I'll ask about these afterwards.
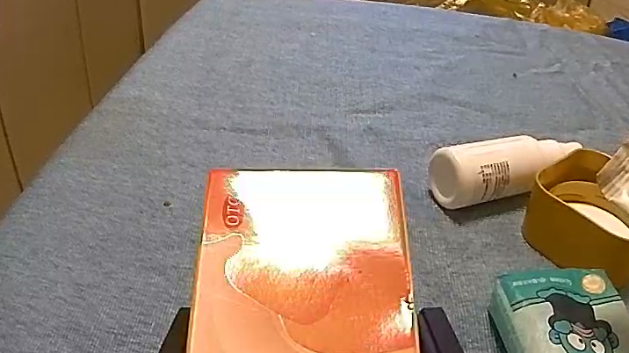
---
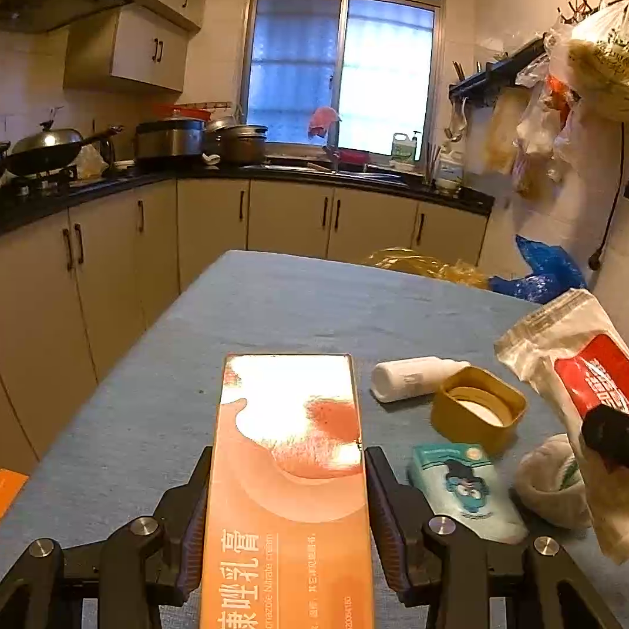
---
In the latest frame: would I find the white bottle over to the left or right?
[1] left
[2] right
[2] right
